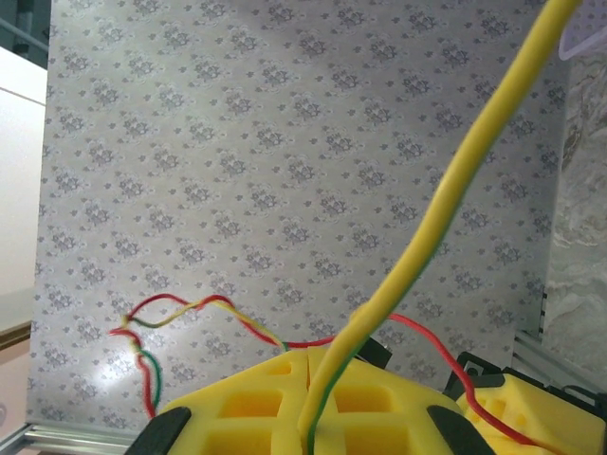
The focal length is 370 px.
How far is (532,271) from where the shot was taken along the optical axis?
2.193 ft

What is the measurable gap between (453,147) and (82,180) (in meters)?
0.71

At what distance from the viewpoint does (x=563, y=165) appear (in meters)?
0.57

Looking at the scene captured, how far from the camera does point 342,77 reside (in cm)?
67.9

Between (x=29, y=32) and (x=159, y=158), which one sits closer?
(x=159, y=158)

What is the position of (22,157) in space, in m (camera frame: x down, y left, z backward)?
(-0.391, 1.575, -2.043)

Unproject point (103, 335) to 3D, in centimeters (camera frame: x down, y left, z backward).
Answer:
(21.1, 39.5, -72.1)

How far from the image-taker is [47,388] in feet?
2.39

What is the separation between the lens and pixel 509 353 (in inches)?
26.57

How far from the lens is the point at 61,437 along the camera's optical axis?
0.71 metres

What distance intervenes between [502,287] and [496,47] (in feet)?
1.42

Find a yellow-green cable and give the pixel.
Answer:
(445, 213)

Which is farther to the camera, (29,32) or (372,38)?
(29,32)

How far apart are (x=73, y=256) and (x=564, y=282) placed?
86.0cm

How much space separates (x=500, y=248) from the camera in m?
0.67

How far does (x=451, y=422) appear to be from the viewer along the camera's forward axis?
59 millimetres

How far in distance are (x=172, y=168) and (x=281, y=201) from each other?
0.22 m

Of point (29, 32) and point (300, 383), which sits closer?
point (300, 383)
